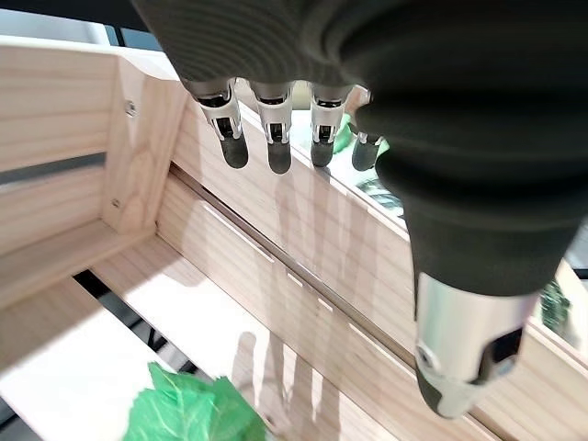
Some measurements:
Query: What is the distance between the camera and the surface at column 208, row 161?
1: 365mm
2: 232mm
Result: 2
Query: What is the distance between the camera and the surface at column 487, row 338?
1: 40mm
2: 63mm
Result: 2
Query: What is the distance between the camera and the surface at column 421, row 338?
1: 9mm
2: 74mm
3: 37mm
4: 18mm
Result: 2
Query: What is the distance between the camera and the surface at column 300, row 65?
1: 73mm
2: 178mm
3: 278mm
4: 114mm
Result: 1
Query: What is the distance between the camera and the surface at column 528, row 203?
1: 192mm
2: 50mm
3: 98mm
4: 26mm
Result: 2
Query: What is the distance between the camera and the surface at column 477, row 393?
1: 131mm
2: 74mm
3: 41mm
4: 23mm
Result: 2
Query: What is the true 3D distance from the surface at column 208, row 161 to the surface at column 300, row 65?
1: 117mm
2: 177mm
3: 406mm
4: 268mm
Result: 2
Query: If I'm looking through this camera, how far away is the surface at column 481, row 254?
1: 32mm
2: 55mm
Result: 2
